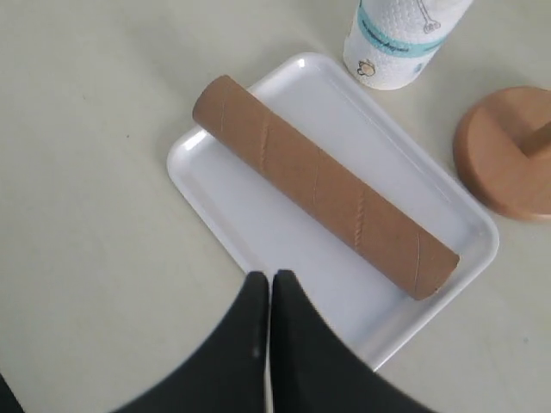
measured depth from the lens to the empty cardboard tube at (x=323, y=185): 13.4 inches
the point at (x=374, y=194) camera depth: 13.6 inches
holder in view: Yes
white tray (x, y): (x=250, y=232)
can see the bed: No
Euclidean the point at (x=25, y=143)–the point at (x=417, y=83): 15.1 inches
